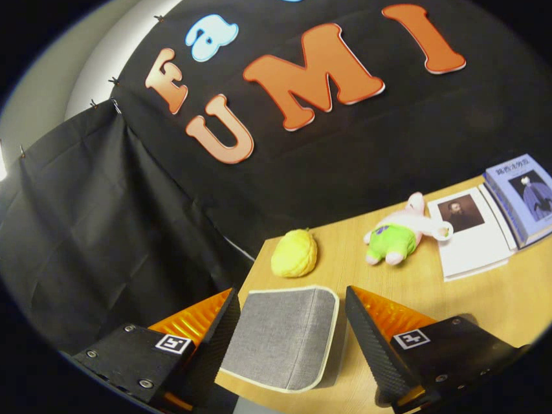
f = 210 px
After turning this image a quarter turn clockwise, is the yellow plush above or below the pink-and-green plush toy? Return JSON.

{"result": "above"}

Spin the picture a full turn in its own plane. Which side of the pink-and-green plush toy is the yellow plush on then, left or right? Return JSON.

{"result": "left"}

